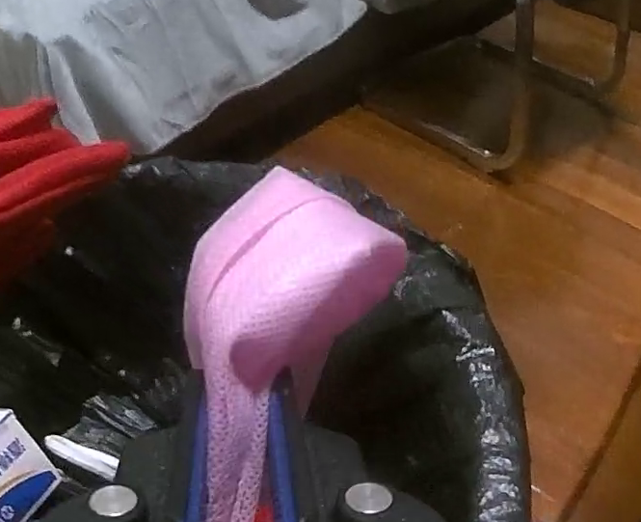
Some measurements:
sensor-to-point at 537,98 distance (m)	1.409
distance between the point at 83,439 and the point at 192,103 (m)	0.753
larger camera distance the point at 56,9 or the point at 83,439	point at 56,9
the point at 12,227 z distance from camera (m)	0.152
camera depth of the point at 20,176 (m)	0.156
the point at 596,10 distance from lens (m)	1.860
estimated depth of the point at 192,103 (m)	0.981
